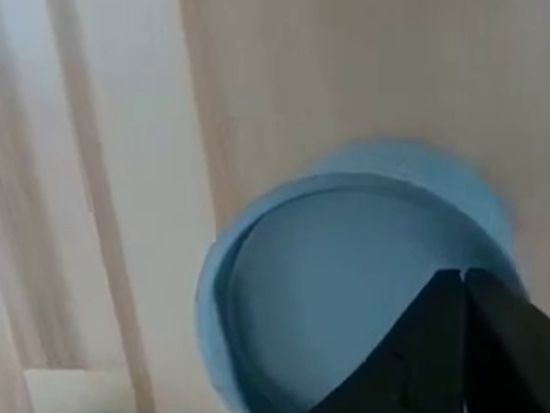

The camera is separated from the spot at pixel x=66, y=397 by 25.2 cm.
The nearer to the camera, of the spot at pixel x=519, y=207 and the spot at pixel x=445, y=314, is the spot at pixel x=445, y=314.
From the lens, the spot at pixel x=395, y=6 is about 16.5 cm away.
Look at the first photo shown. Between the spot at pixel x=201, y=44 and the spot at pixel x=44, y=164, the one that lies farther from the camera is the spot at pixel x=44, y=164.
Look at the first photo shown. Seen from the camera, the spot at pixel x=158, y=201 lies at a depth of 21.1 cm.
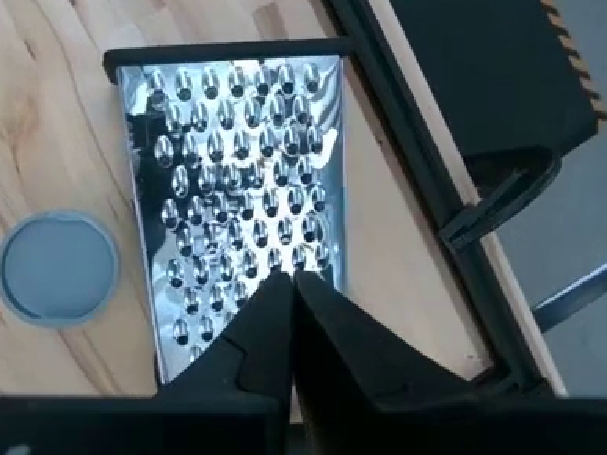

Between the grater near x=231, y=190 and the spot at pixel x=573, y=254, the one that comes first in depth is the grater near x=231, y=190.
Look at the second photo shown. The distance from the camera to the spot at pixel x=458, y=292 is 38.1 cm.
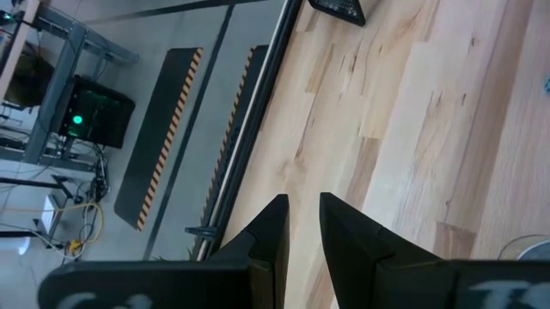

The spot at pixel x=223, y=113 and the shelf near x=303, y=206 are 156.1 cm apart.
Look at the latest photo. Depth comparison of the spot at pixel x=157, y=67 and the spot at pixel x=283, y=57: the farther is the spot at pixel x=157, y=67.
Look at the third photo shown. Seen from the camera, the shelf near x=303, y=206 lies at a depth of 44.4 cm.
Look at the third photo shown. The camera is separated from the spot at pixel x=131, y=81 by 277.3 cm.
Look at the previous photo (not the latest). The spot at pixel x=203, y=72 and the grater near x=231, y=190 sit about 6.0 cm from each other.
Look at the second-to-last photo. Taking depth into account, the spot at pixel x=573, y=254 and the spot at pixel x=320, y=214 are 140.8 cm apart.
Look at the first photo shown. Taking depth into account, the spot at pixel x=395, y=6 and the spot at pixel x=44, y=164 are 12.8 cm apart.
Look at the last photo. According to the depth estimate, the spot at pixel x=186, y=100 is 219.1 cm from the camera.
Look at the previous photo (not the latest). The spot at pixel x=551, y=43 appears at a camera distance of 141.8 cm.
